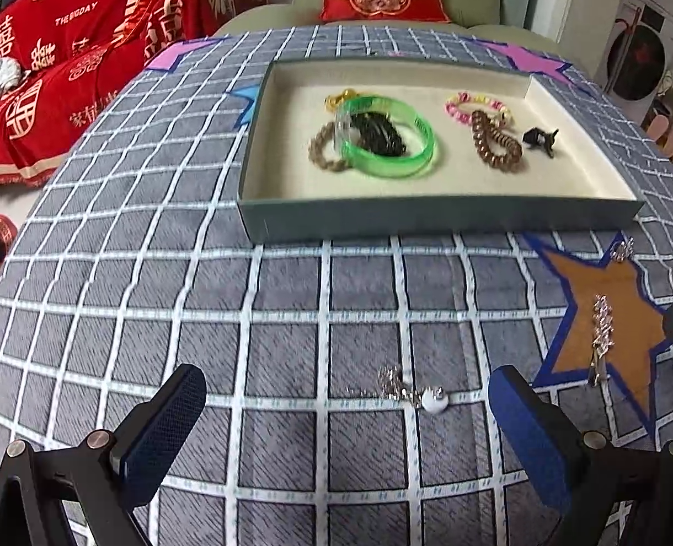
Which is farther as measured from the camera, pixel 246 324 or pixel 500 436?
pixel 246 324

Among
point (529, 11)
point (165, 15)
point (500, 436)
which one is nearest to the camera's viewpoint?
point (500, 436)

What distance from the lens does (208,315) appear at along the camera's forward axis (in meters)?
0.169

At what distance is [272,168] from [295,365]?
140mm

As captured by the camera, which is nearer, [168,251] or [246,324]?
[246,324]

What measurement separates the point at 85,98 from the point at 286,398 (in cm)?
124.1

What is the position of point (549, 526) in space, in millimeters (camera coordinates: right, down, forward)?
(99, 121, 102)

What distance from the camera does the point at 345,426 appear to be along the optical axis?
13.9 cm

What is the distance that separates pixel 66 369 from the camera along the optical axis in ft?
0.485

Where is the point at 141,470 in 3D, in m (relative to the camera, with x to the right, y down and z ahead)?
(-0.047, 0.048, 0.062)

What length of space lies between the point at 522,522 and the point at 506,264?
5.65 inches

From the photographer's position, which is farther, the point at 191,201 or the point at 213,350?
the point at 191,201

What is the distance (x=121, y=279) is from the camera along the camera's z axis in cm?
18.3

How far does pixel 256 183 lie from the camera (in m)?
0.204

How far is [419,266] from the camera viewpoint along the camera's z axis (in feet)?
0.602

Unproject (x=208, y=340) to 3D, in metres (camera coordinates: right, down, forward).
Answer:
(-0.065, 0.034, 0.161)

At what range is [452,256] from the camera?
0.615 ft

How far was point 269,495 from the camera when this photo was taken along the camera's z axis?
0.121m

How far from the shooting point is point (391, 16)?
2.673 ft

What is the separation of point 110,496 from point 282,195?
0.193 meters

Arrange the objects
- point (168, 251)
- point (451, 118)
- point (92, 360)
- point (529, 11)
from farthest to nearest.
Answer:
point (529, 11) → point (451, 118) → point (168, 251) → point (92, 360)

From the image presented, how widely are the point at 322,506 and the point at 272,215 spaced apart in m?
0.142

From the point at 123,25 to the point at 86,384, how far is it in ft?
5.281
